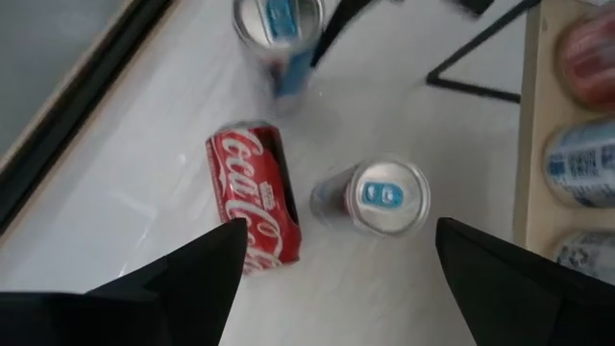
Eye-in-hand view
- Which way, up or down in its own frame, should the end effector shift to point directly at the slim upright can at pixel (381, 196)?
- down
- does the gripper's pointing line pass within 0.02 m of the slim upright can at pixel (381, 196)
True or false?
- false
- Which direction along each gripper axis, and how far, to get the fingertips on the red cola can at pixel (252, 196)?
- left: 5.5 cm, down: 4.2 cm, forward: 12.5 cm
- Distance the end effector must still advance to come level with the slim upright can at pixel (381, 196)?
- 7.6 cm
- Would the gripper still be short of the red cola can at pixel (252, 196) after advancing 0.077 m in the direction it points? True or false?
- true
